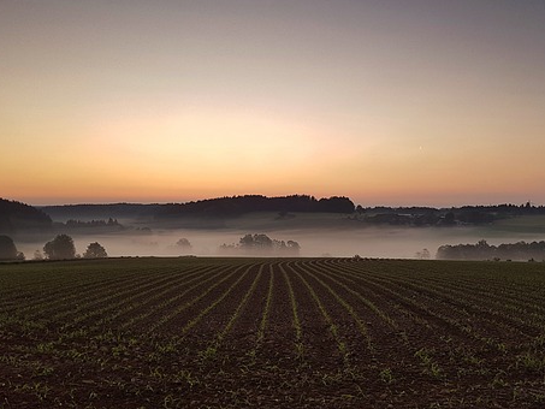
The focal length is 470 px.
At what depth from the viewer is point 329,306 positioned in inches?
1294

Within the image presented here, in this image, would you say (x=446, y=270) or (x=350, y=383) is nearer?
(x=350, y=383)

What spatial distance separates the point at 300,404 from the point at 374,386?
9.71 ft

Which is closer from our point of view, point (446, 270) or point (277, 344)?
point (277, 344)

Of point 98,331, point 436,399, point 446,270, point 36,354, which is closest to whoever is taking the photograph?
point 436,399

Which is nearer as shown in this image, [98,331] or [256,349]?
[256,349]

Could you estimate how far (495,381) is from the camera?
15326 mm

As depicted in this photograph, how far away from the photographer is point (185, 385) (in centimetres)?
1619

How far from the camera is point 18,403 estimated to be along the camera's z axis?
47.6ft

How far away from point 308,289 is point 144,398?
98.9 ft

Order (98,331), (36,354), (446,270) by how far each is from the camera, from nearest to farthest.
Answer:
(36,354), (98,331), (446,270)

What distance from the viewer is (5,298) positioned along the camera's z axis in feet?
126

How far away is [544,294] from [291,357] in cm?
2814

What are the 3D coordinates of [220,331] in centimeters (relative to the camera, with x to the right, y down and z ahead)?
(-262, 659, 2469)

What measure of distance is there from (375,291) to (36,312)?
26.0 m

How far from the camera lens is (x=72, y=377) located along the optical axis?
681 inches

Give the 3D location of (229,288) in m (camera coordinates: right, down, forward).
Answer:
(-4.09, 8.15, 46.12)

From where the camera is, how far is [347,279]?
178 feet

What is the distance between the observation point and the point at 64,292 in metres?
42.6

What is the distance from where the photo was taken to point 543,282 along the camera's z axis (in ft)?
155

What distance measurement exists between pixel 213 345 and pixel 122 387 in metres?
6.22

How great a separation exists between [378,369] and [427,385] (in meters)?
2.32

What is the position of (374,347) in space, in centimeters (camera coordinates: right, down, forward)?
(457, 638, 2070)
